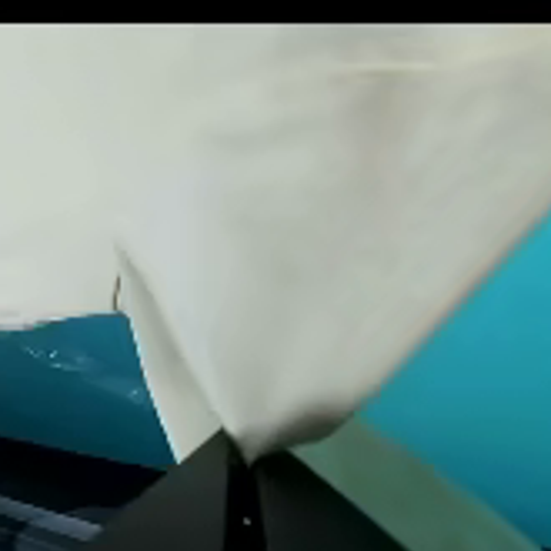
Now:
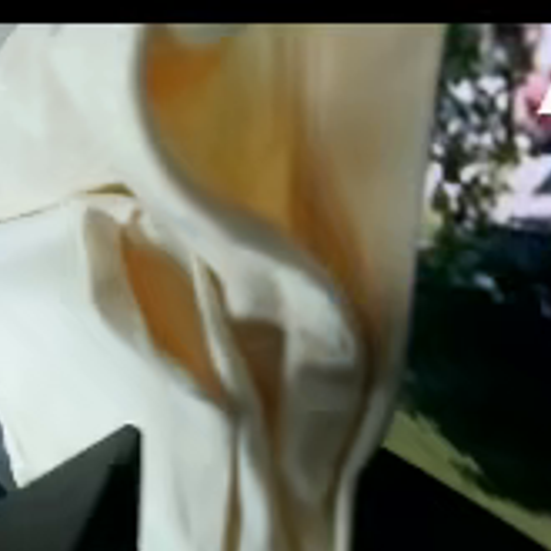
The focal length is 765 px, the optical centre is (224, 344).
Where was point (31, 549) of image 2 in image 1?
on the gripper
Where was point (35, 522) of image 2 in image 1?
on the gripper
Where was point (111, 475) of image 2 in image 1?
on the gripper
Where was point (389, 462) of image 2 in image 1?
on the gripper
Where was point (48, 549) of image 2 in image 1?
on the gripper
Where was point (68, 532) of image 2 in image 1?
on the gripper
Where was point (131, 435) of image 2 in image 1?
on the gripper
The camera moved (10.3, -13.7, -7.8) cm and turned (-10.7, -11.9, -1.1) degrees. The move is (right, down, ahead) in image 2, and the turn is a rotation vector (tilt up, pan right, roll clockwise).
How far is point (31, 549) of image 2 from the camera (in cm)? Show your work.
In image 1: it moves with the camera, so can't triangulate
Depth ~ 10.7 cm
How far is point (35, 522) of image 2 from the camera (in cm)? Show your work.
In image 1: it moves with the camera, so can't triangulate
Depth ~ 11.5 cm
